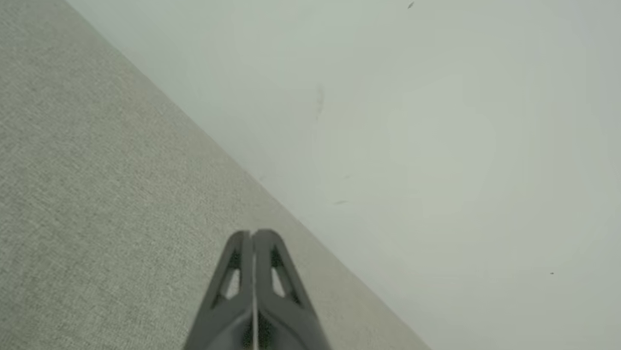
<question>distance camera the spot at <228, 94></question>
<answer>60cm.</answer>
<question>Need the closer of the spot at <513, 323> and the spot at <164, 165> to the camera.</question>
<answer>The spot at <164, 165>.</answer>
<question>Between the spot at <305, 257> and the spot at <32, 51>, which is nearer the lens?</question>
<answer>The spot at <32, 51>.</answer>
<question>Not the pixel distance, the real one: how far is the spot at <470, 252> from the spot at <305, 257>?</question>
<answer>49cm.</answer>
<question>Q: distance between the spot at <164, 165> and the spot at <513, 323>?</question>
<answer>83cm.</answer>
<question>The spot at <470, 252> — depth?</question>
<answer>78cm.</answer>
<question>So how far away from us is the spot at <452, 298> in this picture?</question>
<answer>84cm.</answer>
